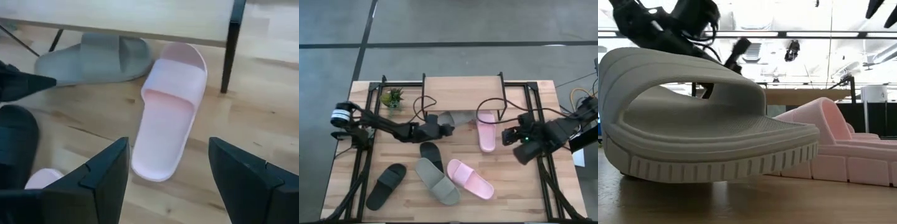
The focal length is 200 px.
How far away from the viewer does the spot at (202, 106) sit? 36.2cm
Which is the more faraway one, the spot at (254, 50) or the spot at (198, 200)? the spot at (254, 50)
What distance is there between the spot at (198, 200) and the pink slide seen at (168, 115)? 14.5cm
